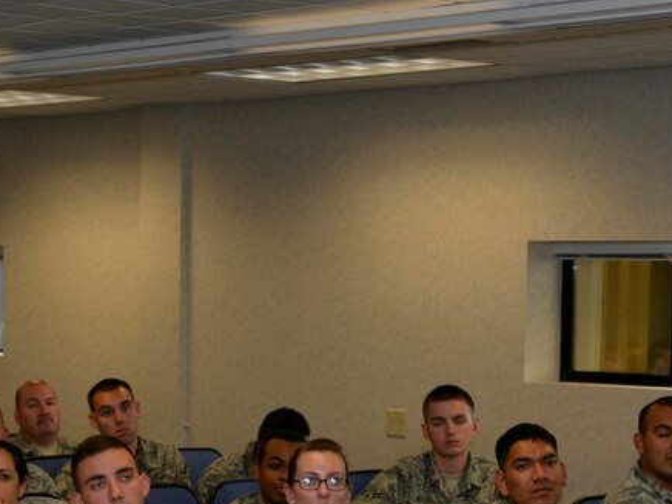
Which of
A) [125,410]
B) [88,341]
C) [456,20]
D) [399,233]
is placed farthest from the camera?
[88,341]

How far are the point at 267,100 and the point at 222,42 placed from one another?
2.48 m

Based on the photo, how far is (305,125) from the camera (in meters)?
9.93

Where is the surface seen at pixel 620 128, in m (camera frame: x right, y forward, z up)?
(1.39, 8.34, 0.60)

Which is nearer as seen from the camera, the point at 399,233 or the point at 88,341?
the point at 399,233

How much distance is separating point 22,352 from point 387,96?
3649 mm

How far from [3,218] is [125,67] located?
3.98m

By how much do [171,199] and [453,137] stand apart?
7.18 feet

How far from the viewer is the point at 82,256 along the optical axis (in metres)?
11.3

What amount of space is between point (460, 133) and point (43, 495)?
3.70 m

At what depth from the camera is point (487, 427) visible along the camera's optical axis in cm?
884

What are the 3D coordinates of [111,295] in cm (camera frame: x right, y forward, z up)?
(-143, 1103, -28)

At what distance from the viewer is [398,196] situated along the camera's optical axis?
9.42 m

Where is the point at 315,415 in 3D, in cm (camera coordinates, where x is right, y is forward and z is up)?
(-12, 976, -93)

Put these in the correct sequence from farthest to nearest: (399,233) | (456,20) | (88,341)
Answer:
(88,341) → (399,233) → (456,20)

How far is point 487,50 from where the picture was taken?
7.66m

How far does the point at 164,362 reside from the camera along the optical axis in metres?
10.5

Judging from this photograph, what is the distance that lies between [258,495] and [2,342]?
19.0 feet

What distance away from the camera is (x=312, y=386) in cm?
978

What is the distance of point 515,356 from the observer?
8.73m

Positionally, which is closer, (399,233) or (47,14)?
(47,14)

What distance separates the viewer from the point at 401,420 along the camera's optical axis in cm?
928

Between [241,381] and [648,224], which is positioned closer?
[648,224]
